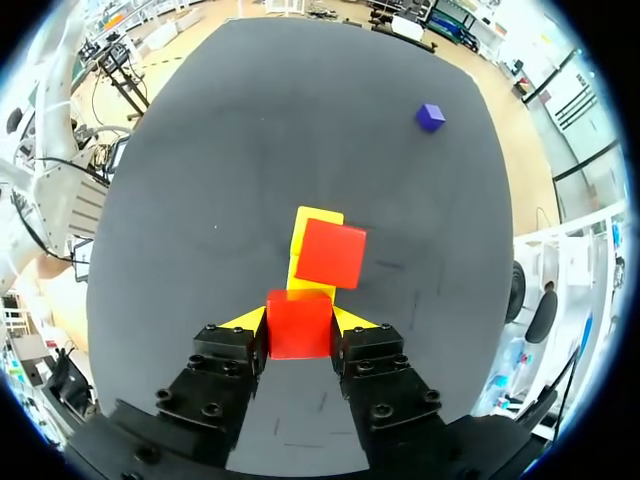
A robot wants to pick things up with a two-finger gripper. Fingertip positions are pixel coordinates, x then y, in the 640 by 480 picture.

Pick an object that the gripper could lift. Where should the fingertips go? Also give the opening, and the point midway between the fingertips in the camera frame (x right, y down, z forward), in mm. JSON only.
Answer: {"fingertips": [[410, 120], [446, 126]], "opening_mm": 75, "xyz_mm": [190, -167, 251]}

